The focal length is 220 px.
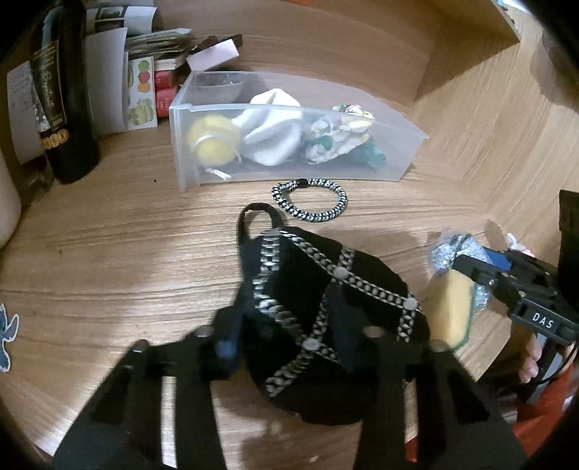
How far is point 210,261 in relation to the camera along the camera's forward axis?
138 mm

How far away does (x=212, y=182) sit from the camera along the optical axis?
182mm

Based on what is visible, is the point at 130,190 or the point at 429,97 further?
the point at 429,97

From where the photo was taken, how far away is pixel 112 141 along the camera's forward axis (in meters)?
0.212

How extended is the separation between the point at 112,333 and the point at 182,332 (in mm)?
47

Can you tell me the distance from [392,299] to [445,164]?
41.0 cm

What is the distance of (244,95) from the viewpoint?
0.255 metres

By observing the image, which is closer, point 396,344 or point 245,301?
point 396,344

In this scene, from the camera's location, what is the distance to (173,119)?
12.1cm

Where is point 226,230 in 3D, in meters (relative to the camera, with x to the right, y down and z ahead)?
(-0.045, -0.002, 0.156)

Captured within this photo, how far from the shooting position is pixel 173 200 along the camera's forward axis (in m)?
0.165

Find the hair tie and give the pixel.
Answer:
(309, 199)

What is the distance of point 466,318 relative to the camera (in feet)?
0.330

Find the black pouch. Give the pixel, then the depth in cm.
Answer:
(325,314), 9.9 cm

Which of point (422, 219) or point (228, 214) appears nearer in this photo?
point (228, 214)

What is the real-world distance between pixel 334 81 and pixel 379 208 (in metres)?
0.320

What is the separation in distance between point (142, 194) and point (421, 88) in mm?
592

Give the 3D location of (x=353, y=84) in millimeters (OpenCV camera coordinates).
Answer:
(135, -310, 373)

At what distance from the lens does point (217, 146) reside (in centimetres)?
15.4
